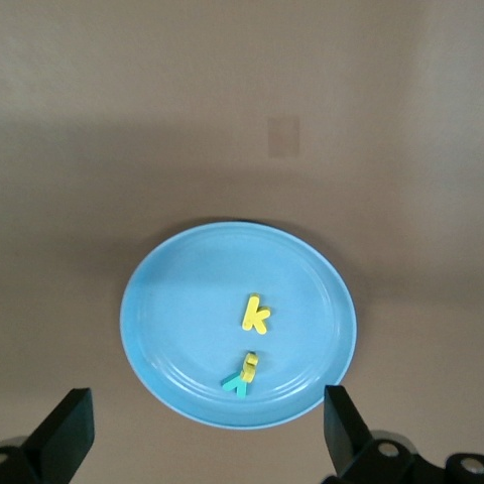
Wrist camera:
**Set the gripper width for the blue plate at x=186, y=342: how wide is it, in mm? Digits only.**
196

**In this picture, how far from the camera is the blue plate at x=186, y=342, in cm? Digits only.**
35.6

